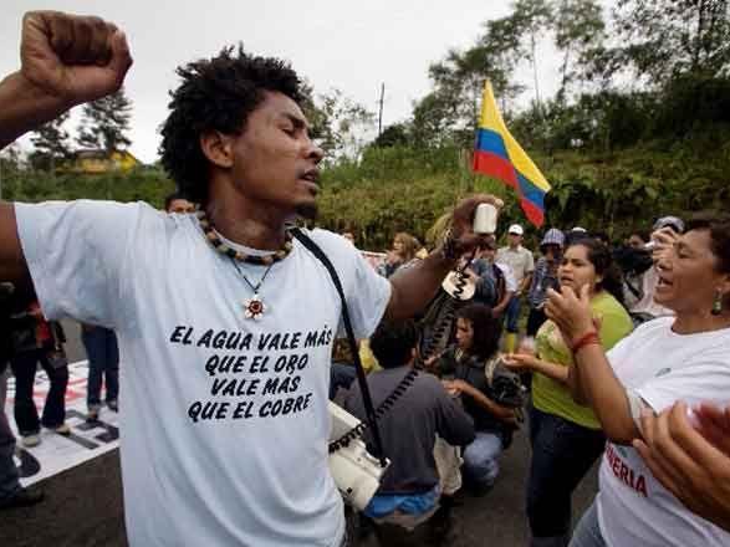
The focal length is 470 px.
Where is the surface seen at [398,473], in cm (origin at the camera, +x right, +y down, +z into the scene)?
(19, 112, 262)

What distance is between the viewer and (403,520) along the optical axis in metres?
2.65

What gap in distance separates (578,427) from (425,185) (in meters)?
14.6

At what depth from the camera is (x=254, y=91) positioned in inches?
56.1

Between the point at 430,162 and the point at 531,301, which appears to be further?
the point at 430,162

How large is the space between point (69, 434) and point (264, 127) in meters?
4.28

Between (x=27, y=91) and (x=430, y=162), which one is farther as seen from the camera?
(x=430, y=162)

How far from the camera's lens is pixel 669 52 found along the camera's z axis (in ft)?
48.6

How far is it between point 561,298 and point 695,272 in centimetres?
53

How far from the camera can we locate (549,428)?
2548 millimetres

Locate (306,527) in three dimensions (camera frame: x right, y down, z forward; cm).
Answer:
(-16, 71, 129)

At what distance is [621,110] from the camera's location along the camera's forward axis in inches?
643

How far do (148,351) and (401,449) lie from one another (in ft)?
5.95

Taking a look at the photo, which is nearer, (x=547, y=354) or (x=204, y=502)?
(x=204, y=502)

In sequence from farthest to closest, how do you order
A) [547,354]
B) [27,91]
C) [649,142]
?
[649,142], [547,354], [27,91]

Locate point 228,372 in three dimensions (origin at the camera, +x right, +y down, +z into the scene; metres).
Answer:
(-0.35, 0.25, 1.17)

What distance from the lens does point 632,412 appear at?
4.87 feet

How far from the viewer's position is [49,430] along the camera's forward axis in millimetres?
4339

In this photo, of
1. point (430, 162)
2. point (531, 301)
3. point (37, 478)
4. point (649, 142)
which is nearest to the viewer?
point (37, 478)

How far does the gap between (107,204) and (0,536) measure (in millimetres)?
3094

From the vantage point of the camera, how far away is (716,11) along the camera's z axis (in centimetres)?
1324

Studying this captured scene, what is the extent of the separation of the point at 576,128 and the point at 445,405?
1917 centimetres

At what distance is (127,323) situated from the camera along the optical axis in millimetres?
1176
